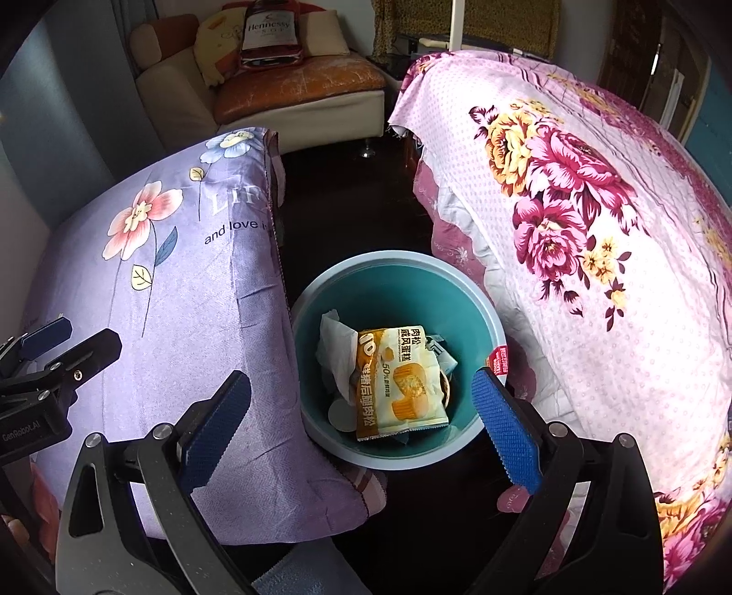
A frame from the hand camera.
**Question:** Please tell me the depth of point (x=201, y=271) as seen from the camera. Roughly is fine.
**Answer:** 26 cm

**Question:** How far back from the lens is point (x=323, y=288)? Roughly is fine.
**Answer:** 32 cm

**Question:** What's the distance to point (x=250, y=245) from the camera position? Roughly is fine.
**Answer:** 28 cm

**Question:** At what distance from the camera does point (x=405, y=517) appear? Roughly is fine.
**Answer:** 49 cm

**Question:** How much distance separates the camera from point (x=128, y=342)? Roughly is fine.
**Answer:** 22 cm

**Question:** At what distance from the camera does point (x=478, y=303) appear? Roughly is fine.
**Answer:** 30 cm

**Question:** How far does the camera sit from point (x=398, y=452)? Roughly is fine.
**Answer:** 27 cm

